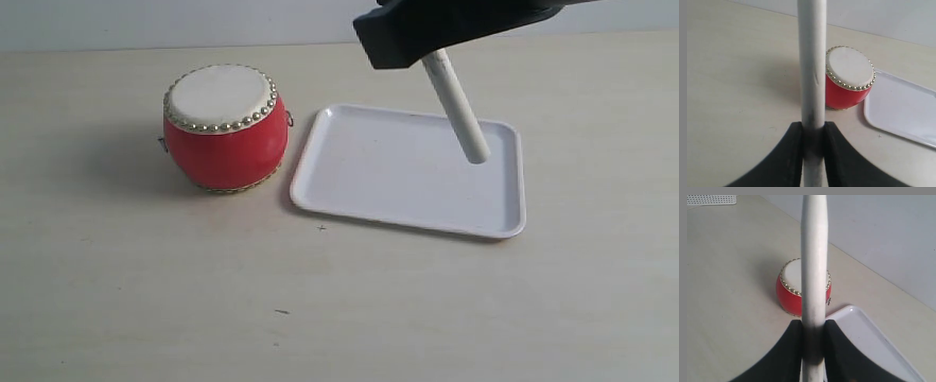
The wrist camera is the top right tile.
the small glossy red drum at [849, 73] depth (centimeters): 39
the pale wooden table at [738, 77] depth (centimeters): 44
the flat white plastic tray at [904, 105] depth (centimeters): 53
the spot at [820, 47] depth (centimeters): 9
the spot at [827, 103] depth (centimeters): 44
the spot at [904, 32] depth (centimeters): 68
